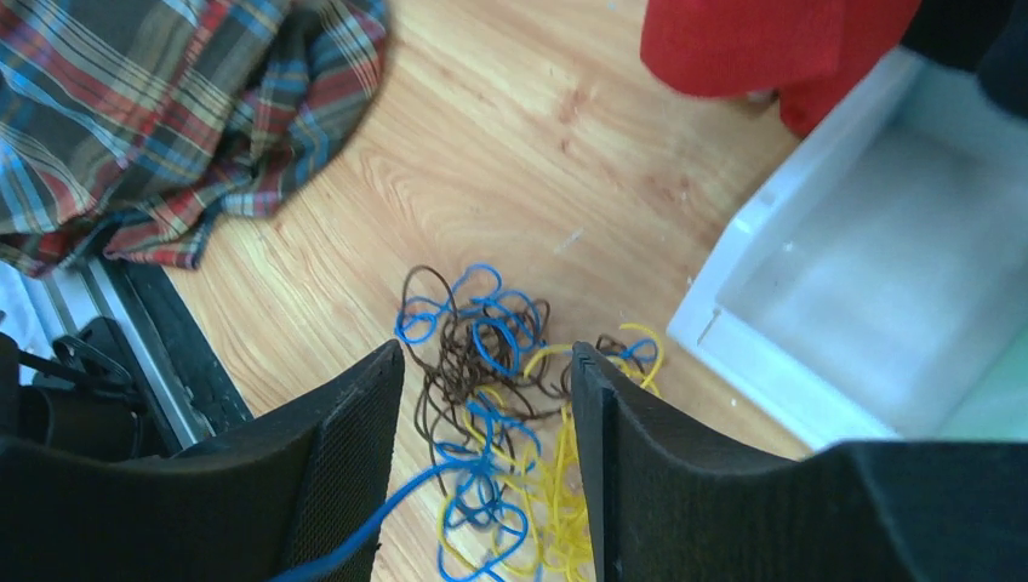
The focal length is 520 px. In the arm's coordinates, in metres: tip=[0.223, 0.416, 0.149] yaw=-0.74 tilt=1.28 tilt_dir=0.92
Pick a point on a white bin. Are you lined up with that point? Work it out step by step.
White bin: at (851, 314)
Where the gripper would land if lowered vertically: (568, 423)
Error right in the image ≈ 0.139 m
Error up in the image ≈ 0.044 m
Image right, in the arm's axes = (cos(yaw), sin(yaw)) = (cos(-0.74), sin(-0.74)) = (0.738, -0.674)
Image up, in the arm's axes = (-sin(yaw), cos(yaw)) = (0.674, 0.738)
Move = error right · image right + error up · image up = 0.139 · (0.738, -0.674) + 0.044 · (0.674, 0.738) = (0.132, -0.061) m
New position = tip + move = (0.223, 0.416) + (0.132, -0.061) = (0.355, 0.355) m
Distance to move = √(0.132² + (-0.061)²) = 0.145 m
Lined up (within 0.02 m)? 0.145 ≥ 0.02, so no
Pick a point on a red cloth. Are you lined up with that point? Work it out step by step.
Red cloth: at (726, 47)
Where the gripper would land if lowered vertically: (568, 423)
Error right in the image ≈ 0.075 m
Error up in the image ≈ 0.084 m
Image right, in the arm's axes = (cos(yaw), sin(yaw)) = (cos(-0.74), sin(-0.74)) = (0.738, -0.674)
Image up, in the arm's axes = (-sin(yaw), cos(yaw)) = (0.674, 0.738)
Move = error right · image right + error up · image up = 0.075 · (0.738, -0.674) + 0.084 · (0.674, 0.738) = (0.112, 0.011) m
New position = tip + move = (0.223, 0.416) + (0.112, 0.011) = (0.335, 0.427) m
Distance to move = √(0.112² + 0.011²) = 0.113 m
Lined up (within 0.02 m)? 0.113 ≥ 0.02, so no
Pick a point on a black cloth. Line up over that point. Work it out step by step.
Black cloth: at (965, 33)
Where the gripper would land if lowered vertically: (568, 423)
Error right in the image ≈ 0.161 m
Error up in the image ≈ 0.112 m
Image right, in the arm's axes = (cos(yaw), sin(yaw)) = (cos(-0.74), sin(-0.74)) = (0.738, -0.674)
Image up, in the arm's axes = (-sin(yaw), cos(yaw)) = (0.674, 0.738)
Move = error right · image right + error up · image up = 0.161 · (0.738, -0.674) + 0.112 · (0.674, 0.738) = (0.194, -0.026) m
New position = tip + move = (0.223, 0.416) + (0.194, -0.026) = (0.417, 0.390) m
Distance to move = √(0.194² + (-0.026)²) = 0.196 m
Lined up before moving (within 0.02 m)? 0.196 ≥ 0.02, so no
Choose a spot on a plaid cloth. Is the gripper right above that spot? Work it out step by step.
Plaid cloth: at (183, 103)
Where the gripper would land if lowered vertically: (568, 423)
Error right in the image ≈ -0.229 m
Error up in the image ≈ 0.197 m
Image right, in the arm's axes = (cos(yaw), sin(yaw)) = (cos(-0.74), sin(-0.74)) = (0.738, -0.674)
Image up, in the arm's axes = (-sin(yaw), cos(yaw)) = (0.674, 0.738)
Move = error right · image right + error up · image up = -0.229 · (0.738, -0.674) + 0.197 · (0.674, 0.738) = (-0.036, 0.300) m
New position = tip + move = (0.223, 0.416) + (-0.036, 0.300) = (0.187, 0.716) m
Distance to move = √((-0.036)² + 0.300²) = 0.302 m
Lined up (within 0.02 m)? 0.302 ≥ 0.02, so no
